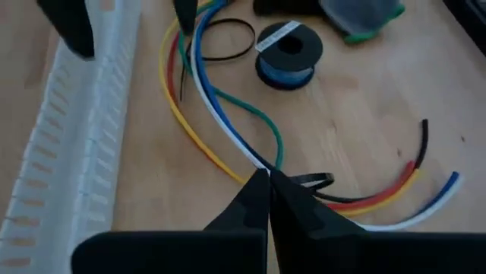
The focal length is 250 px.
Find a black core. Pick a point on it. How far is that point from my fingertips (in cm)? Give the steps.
Where the fingertips would meet: at (269, 179), depth ≈ 10.9 cm
Black core: at (287, 56), depth ≈ 25.5 cm
Ahead = object depth − fingertip depth = 25.5 − 10.9 = 14.6 cm
Right of the fingertips ≈ 3.3 cm
Down from the fingertips ≈ -10.2 cm
Total distance = √(ahead² + right² + down²) = √(14.6² + 3.3² + (-10.2)²) = 18.1 cm
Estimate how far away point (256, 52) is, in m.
0.30
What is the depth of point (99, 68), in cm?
28.0
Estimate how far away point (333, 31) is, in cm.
31.9
